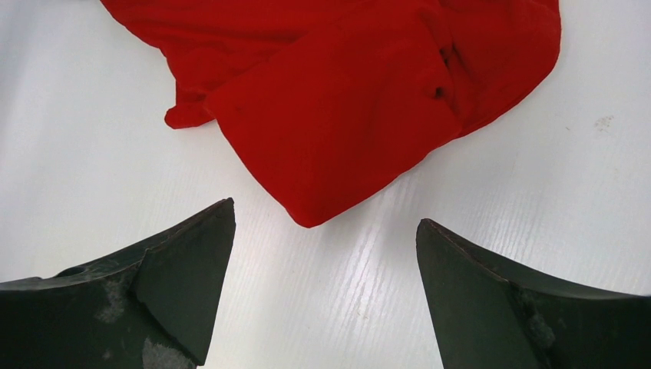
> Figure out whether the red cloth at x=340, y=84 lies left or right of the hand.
right
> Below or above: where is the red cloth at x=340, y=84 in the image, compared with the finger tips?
above
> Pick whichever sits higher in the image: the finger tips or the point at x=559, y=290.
the finger tips
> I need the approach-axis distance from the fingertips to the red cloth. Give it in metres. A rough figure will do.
0.12 metres
